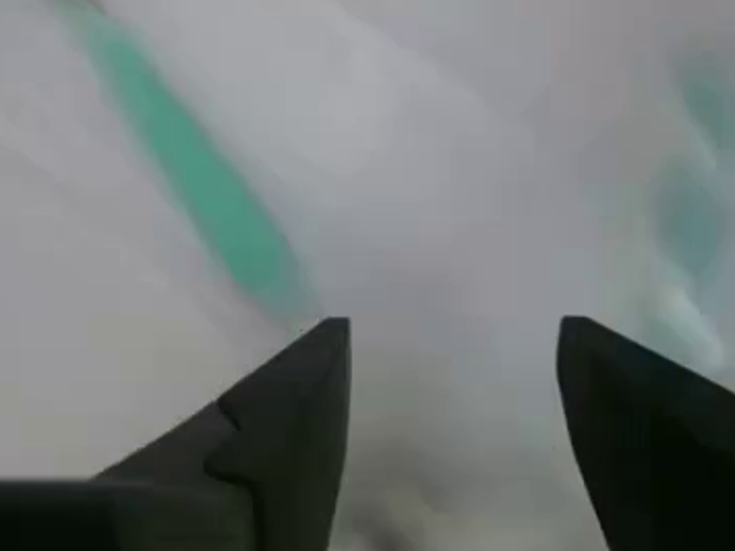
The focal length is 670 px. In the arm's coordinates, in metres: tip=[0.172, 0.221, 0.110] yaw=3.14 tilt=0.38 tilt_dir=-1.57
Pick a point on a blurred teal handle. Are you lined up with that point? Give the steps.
Blurred teal handle: pixel (189, 162)
Going straight down, the gripper lands at: (423, 286)
Offset right in the picture ≈ -0.078 m
Offset up in the picture ≈ 0.042 m
Picture right, in the arm's axes = (cos(yaw), sin(yaw)) = (cos(3.14), sin(3.14)) = (-1.000, 0.002)
Picture up, in the arm's axes = (-sin(yaw), cos(yaw)) = (-0.002, -1.000)
Move = offset right × picture right + offset up × picture up = -0.078 × (-1.000, 0.002) + 0.042 × (-0.002, -1.000) = (0.078, -0.042) m
New position = tip + move = (0.172, 0.221) + (0.078, -0.042) = (0.250, 0.179) m
Length of the move = √(0.078² + (-0.042)²) = 0.089 m
Lined up (within 0.02 m)? 0.089 ≥ 0.02, so no
